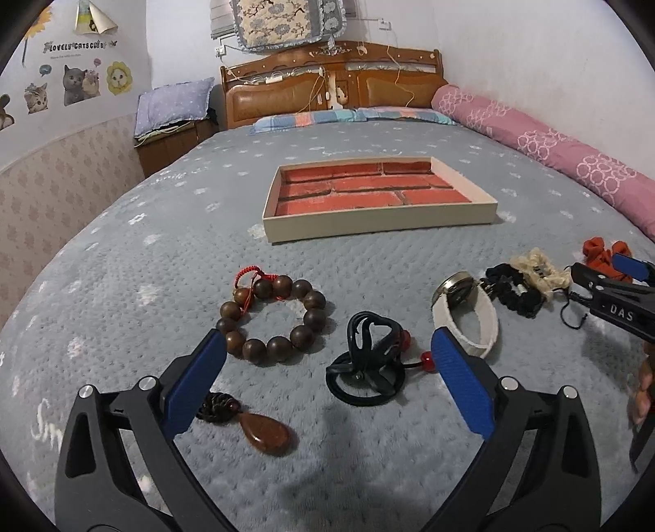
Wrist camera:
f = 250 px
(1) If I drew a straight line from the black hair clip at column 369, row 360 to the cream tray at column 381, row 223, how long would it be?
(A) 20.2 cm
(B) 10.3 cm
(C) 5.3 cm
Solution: A
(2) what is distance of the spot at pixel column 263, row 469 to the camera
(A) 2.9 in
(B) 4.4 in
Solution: B
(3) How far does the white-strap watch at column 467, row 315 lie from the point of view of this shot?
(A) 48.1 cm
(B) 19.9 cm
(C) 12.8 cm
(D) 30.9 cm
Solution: B
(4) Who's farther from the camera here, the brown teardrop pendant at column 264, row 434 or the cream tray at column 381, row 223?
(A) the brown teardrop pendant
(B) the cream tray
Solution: B
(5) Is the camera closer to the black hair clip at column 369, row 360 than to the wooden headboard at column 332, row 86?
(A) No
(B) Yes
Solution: B
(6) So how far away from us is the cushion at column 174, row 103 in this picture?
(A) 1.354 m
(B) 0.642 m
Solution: A
